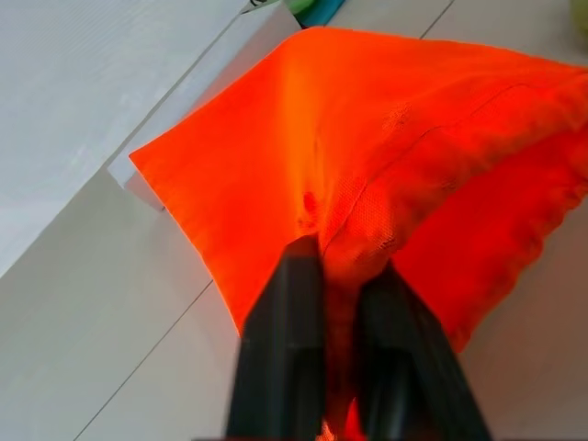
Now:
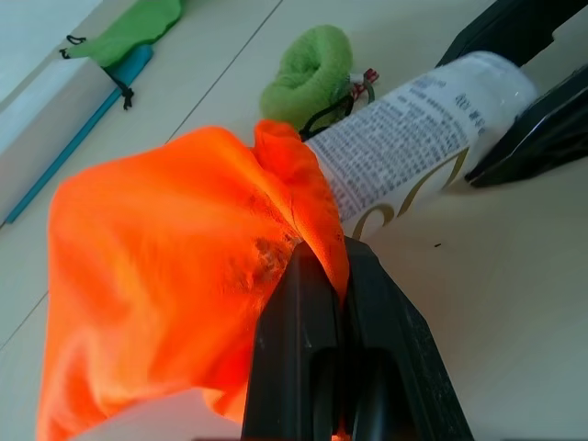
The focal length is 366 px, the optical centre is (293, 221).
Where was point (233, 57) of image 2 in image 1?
out of view
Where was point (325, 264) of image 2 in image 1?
moved
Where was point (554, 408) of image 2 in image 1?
out of view
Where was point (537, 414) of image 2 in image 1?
out of view
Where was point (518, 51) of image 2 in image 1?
out of view
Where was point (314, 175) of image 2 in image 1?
moved
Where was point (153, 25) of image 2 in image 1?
out of view
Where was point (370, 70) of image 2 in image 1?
out of view
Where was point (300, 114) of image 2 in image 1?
out of view
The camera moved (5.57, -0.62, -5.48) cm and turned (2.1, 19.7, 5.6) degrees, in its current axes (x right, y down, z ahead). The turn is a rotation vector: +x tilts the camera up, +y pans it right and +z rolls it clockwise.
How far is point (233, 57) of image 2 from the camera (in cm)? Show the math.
Same point in image 1: out of view, so can't triangulate
Estimated depth ≈ 28.7 cm
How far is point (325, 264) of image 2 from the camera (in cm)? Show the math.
Same point in image 1: it moved, so can't triangulate
Estimated depth ≈ 7.2 cm
